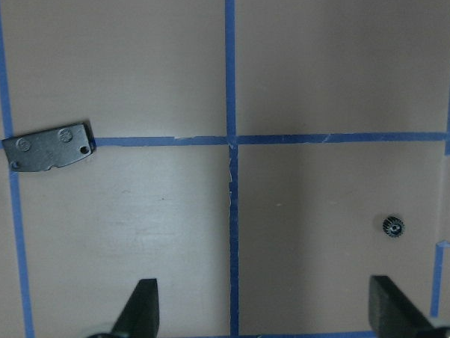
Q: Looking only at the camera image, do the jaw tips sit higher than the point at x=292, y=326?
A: Yes.
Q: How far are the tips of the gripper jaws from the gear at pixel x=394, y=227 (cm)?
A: 29.5 centimeters.
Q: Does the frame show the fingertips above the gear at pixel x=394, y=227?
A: No.
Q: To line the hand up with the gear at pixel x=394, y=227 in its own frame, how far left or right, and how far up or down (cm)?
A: Right 17.0 centimeters and down 4.7 centimeters.
